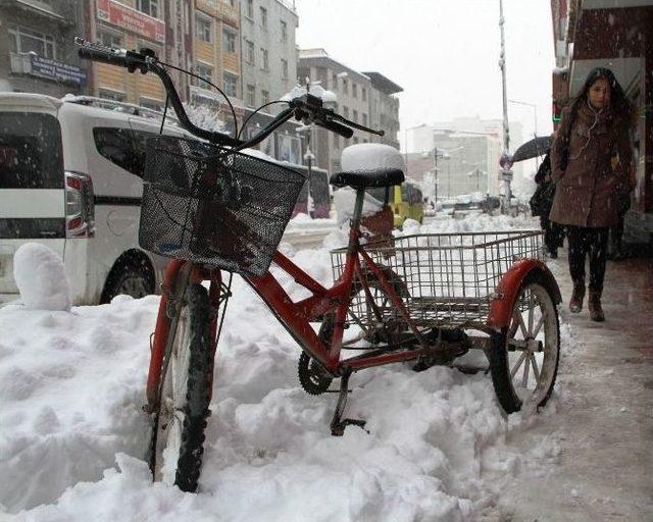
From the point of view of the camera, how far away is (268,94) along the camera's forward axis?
49.8 meters

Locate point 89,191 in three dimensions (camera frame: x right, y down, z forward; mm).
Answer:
(-1819, -536, 5109)

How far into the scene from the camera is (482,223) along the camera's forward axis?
1903cm

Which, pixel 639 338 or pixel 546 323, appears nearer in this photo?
pixel 546 323

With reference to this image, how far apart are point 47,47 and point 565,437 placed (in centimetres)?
3079

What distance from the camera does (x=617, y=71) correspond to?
12789 mm

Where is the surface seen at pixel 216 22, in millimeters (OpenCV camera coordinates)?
(-6888, -14961, 41844)

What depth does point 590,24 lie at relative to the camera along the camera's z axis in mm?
9492

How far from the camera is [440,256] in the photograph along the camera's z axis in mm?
3316

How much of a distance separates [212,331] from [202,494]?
1.69ft

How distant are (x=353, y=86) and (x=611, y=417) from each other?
229 ft

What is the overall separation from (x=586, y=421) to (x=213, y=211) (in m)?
2.12

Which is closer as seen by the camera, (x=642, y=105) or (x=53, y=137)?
(x=53, y=137)

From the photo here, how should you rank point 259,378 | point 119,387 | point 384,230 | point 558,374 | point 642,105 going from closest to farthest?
point 119,387 < point 259,378 < point 558,374 < point 384,230 < point 642,105

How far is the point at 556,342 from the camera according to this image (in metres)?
3.49

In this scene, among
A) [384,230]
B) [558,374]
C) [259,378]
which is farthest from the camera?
[384,230]

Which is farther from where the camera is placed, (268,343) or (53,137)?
(53,137)

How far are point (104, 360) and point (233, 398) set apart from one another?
735 millimetres

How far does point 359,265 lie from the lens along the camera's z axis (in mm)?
3014

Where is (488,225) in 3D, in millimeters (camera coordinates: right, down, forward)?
(4342, -945, 17891)

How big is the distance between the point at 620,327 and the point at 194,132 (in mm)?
4085

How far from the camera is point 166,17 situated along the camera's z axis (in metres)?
36.8

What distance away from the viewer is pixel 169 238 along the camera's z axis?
6.86ft
